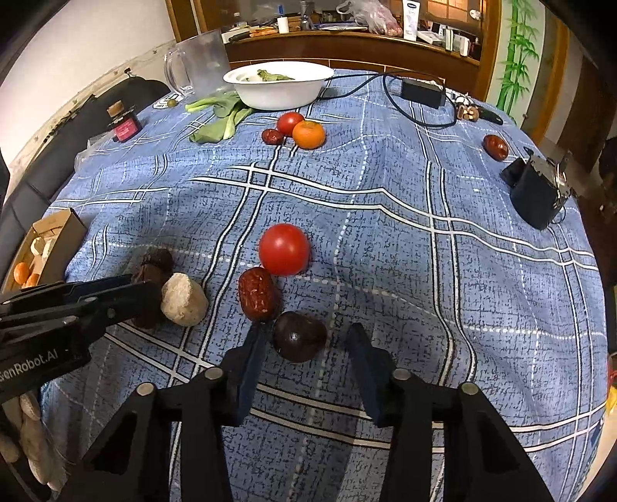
- Need depth of the dark round fruit near (300,336) from the camera.
- about 0.110 m
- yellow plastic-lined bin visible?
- no
- How far away from the viewer does the surface at (246,113) sit?
- about 0.270 m
- Let me know whether the surface at (260,444) is farther from the camera than 0.21 m.
- no
